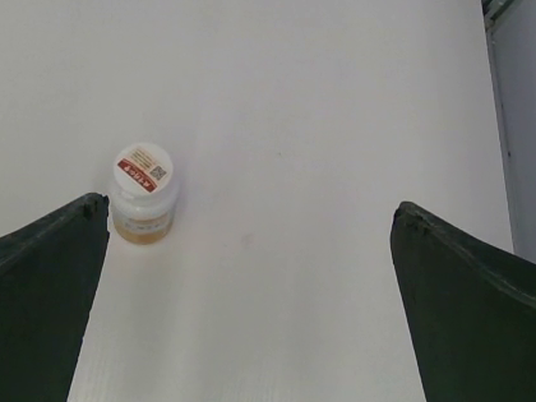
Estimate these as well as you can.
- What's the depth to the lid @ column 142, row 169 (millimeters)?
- Close to 328 mm.
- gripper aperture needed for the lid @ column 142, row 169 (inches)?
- About 1.5 in across.
